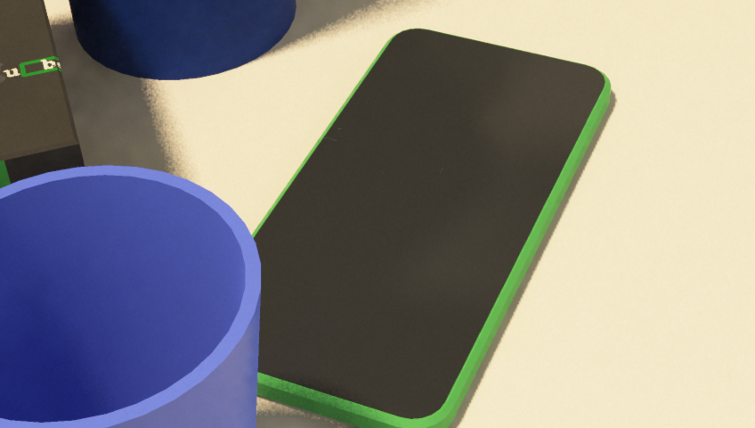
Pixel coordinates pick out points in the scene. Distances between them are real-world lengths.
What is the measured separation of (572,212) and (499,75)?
5.8 cm

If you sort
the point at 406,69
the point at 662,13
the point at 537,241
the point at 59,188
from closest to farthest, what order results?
the point at 59,188
the point at 537,241
the point at 406,69
the point at 662,13

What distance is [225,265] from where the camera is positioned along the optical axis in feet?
0.96

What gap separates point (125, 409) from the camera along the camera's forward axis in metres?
0.25

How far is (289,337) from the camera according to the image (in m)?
0.37

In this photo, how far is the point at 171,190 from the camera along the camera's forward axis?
0.967 feet

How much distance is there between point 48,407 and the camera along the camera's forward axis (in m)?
0.33

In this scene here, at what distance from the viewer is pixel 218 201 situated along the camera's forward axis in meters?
0.29

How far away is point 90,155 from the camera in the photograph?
442 millimetres

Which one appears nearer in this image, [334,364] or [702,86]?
[334,364]

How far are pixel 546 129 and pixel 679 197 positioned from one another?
0.04 metres

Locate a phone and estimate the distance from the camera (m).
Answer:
(417, 226), 0.402 m

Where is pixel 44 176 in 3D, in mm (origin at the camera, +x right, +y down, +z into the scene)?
(-69, -8, 297)

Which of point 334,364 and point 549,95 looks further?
point 549,95

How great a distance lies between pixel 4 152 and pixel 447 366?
0.12 meters

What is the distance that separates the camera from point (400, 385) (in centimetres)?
36.0

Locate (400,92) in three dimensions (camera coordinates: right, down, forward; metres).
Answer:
(0.007, -0.038, 0.446)

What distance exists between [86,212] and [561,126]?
175 millimetres
